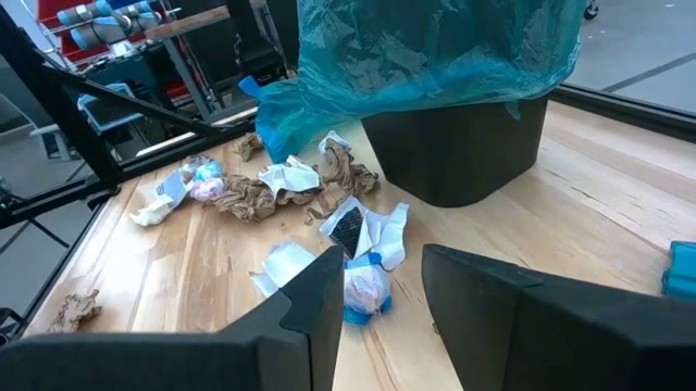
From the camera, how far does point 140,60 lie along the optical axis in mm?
2270

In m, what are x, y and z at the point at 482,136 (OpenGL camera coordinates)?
(0.117, 0.054, -0.310)

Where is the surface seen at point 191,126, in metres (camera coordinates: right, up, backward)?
(-0.320, 0.145, -0.710)

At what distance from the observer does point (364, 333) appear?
272 mm

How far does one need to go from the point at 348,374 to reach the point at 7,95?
3193 mm

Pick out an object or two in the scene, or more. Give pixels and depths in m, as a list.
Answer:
- teal bag [436, 49]: 0.251 m

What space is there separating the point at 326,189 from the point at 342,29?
0.715 feet

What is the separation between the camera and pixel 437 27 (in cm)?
24.2

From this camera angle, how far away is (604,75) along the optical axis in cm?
241.3

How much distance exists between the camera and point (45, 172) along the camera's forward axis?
10.102 feet

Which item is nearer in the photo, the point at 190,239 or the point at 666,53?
the point at 190,239

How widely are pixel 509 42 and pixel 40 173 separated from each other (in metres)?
4.015

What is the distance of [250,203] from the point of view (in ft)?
1.500

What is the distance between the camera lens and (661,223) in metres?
0.280

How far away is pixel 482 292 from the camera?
0.071m

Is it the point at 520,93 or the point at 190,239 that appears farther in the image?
the point at 190,239

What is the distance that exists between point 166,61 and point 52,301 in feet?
8.500

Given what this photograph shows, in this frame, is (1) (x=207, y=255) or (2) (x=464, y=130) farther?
(1) (x=207, y=255)
